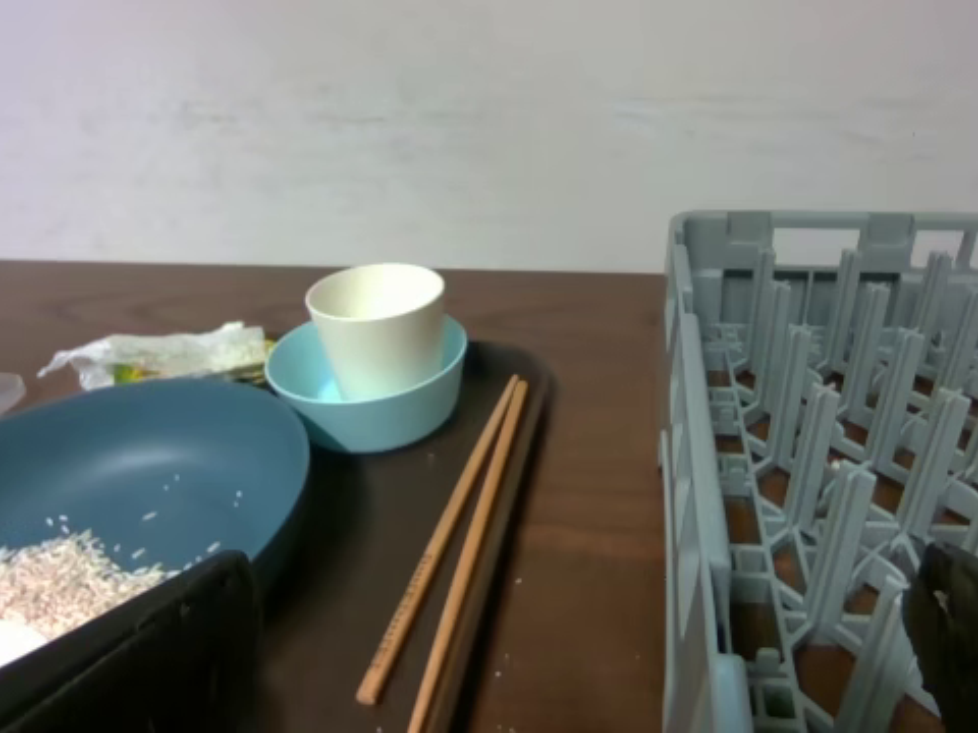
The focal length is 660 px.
From the rice seen at (51, 583), is the gripper toward the left or right edge of the image? Answer: Right
Which way across the photo must the rice seen at (51, 583) be dragged so that it reaches the bowl seen at (355, 426)? Answer right or left. Answer: Right
In the image, is the rice seen at (51, 583) up or down from the bowl seen at (355, 426)? Answer: Down
After the gripper moves 20 centimetres in its pointing direction, are the fingertips short of the point level with the bowl seen at (355, 426)? Write 1 for yes and 0 for no. Answer: 1
